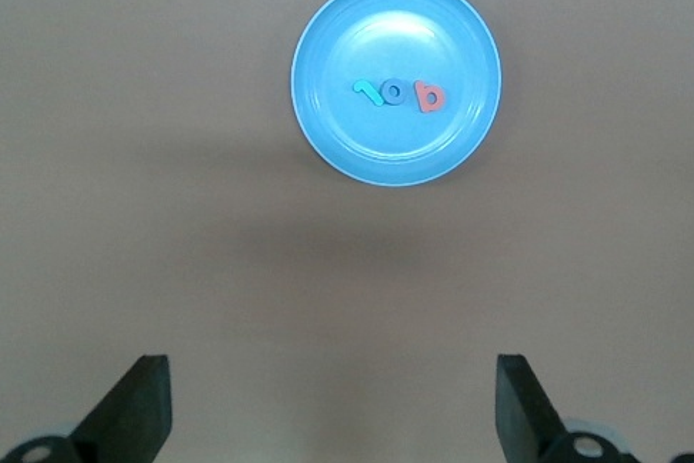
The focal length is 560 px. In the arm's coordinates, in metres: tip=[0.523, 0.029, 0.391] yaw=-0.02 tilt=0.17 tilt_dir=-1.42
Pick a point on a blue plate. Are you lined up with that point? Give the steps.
Blue plate: pixel (339, 130)
Spot straight below the gripper: (347, 120)
Error right in the image ≈ -0.009 m
Error up in the image ≈ -0.009 m
Image right, in the arm's axes = (cos(yaw), sin(yaw)) = (cos(-0.02), sin(-0.02)) = (1.000, -0.020)
Image up, in the arm's axes = (-sin(yaw), cos(yaw)) = (0.020, 1.000)
Move = error right · image right + error up · image up = -0.009 · (1.000, -0.020) + (-0.009) · (0.020, 1.000) = (-0.009, -0.009) m
Target = tip + move = (0.523, 0.029) + (-0.009, -0.009) = (0.514, 0.020) m
Length of the move = √((-0.009)² + (-0.009)²) = 0.013 m
Lined up (within 0.02 m)? 0.013 < 0.02, so yes
